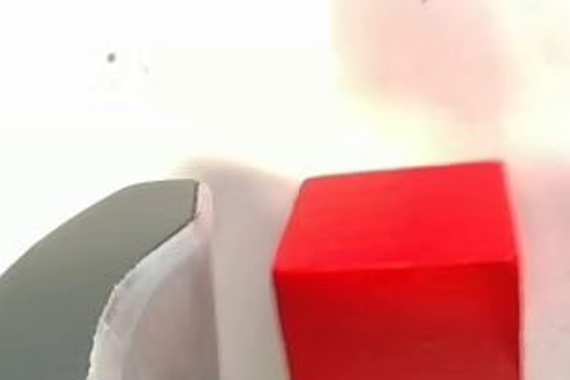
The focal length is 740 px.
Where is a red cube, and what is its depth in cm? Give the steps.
Location: (394, 269)
Edges: (280, 313), (519, 306)
Span in pixels = sqrt((519 - 280)^2 + (313 - 306)^2) = 239 px
True span: about 3.9 cm
Depth = focal length * true span / span in pixels = 740 * 3.9 / 239 = 12.1 cm
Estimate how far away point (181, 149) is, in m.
0.17
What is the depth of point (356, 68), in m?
0.15
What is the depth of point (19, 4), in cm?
15.8
